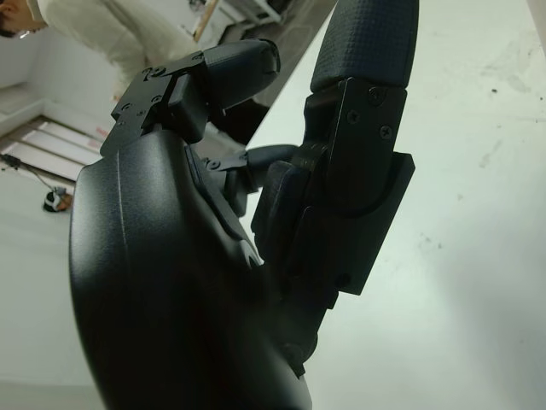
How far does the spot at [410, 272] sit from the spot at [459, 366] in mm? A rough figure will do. 58
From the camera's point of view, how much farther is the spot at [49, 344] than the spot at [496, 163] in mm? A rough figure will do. 984
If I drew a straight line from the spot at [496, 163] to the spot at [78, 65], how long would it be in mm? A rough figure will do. 3156
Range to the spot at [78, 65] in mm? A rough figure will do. 2350
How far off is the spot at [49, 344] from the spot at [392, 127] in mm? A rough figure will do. 1647
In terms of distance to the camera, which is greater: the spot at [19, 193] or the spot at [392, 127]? spot at [19, 193]
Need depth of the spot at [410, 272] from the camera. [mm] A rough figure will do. 178
